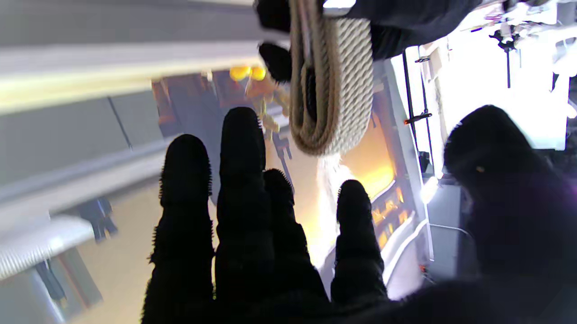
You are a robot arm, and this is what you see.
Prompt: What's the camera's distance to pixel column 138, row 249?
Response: 36 centimeters

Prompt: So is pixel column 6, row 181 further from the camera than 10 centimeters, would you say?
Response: Yes

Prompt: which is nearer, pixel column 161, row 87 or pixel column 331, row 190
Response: Pixel column 161, row 87

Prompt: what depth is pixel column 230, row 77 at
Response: 50 centimeters

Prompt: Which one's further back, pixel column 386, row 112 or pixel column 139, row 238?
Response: Pixel column 386, row 112

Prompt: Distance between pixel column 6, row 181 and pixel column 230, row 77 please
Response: 36 centimeters

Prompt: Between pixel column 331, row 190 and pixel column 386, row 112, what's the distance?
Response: 52 centimeters

